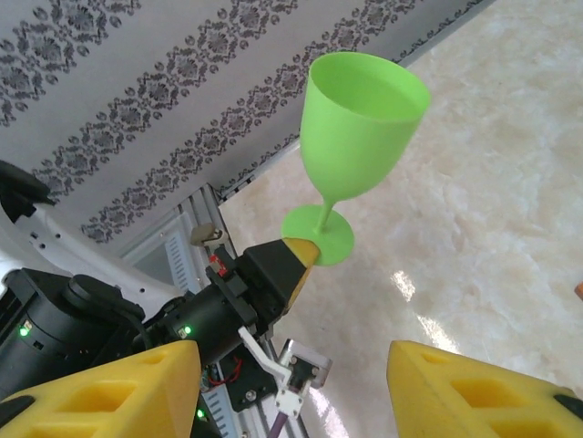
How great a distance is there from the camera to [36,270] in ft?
0.803

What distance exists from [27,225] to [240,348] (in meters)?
0.307

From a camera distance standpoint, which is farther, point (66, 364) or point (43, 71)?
point (43, 71)

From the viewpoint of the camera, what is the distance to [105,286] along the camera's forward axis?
25.4cm

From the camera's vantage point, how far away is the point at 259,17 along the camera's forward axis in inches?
20.93

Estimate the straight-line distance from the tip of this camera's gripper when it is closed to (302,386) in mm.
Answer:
193

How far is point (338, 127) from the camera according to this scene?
8.83 inches

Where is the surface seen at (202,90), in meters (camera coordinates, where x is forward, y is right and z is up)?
(0.581, -0.145, 0.215)

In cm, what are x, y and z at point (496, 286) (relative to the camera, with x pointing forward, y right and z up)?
(41.4, 23.8, -7.3)

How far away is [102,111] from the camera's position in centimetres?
54.1

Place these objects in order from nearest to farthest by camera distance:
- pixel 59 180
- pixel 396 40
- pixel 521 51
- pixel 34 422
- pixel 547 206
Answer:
1. pixel 34 422
2. pixel 547 206
3. pixel 521 51
4. pixel 59 180
5. pixel 396 40

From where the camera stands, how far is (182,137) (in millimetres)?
628

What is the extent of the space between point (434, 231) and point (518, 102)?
0.221 metres

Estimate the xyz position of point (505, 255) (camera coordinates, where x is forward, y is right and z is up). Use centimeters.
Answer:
(42.3, 25.4, -3.9)

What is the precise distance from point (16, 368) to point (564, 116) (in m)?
0.618

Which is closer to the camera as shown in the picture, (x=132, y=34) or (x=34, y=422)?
(x=34, y=422)

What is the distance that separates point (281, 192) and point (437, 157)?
25.6cm

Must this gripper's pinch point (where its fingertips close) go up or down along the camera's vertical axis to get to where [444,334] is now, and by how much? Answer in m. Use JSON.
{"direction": "down", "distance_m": 0.095}

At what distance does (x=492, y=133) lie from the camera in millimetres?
494

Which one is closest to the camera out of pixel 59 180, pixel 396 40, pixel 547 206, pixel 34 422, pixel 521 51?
pixel 34 422

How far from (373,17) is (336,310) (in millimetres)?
488

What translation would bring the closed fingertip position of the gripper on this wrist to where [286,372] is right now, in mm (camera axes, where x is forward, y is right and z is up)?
(176, -5, -78)

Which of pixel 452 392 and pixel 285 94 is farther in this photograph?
pixel 285 94

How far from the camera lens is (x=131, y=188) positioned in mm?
663

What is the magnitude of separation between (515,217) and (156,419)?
47.7 cm

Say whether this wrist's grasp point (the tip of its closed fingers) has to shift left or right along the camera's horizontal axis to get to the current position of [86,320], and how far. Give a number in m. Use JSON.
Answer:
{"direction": "left", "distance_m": 0.133}

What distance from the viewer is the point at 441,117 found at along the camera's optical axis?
1.779ft
